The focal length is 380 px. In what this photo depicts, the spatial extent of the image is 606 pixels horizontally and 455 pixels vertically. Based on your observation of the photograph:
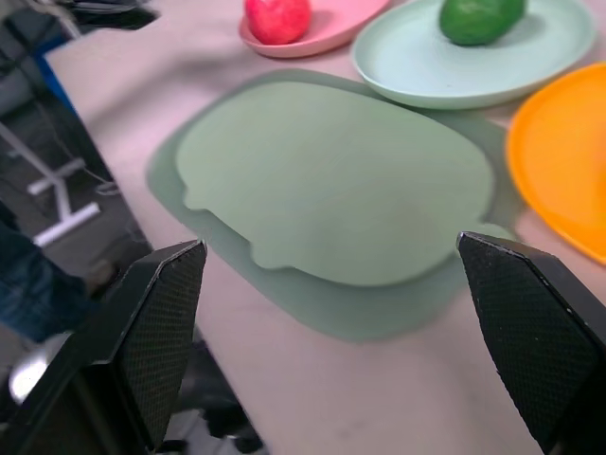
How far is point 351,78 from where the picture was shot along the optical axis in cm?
36.3

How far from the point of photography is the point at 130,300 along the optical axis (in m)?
0.066

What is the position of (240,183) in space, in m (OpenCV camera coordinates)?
(-0.049, -0.035, 0.314)

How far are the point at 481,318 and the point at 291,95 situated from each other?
1.061 ft

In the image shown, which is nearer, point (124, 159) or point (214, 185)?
point (214, 185)

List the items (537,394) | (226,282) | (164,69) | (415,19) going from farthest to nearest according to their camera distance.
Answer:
1. (164,69)
2. (415,19)
3. (226,282)
4. (537,394)

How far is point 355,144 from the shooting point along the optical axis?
0.993 feet

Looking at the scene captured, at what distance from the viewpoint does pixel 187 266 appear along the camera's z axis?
0.286 ft

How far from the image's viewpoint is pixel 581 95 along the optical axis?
0.254 meters

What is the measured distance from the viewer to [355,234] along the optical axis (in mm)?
249

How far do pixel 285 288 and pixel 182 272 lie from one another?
0.533 ft

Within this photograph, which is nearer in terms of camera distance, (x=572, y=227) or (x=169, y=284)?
(x=169, y=284)

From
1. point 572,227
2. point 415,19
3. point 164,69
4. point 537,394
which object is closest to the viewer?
point 537,394

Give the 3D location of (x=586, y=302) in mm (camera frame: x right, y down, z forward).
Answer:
(49, 13, 63)

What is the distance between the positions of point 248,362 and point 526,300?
182mm

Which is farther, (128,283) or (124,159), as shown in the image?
(124,159)

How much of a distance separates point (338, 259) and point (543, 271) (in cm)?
17.3

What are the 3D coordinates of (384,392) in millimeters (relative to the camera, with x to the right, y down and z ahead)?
(45, 87, 191)

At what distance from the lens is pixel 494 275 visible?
8.4 centimetres

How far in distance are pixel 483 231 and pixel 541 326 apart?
0.563 feet

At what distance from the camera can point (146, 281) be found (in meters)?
0.071

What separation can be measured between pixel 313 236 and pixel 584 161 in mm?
177

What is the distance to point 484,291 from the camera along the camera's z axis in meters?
0.088
